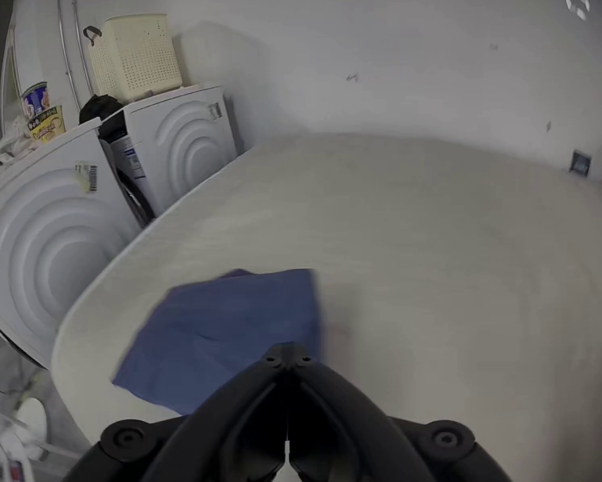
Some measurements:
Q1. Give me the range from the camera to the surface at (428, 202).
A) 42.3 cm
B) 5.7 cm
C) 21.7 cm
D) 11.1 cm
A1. A

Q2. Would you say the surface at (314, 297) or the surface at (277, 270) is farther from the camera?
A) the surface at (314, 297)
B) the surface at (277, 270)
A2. B

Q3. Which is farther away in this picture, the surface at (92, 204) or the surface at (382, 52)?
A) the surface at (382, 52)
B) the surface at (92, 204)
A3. A

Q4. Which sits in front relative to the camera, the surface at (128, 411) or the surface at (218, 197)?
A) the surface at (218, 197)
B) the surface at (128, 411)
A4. B

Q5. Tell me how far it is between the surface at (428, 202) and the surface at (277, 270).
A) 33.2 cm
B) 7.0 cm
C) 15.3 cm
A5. A

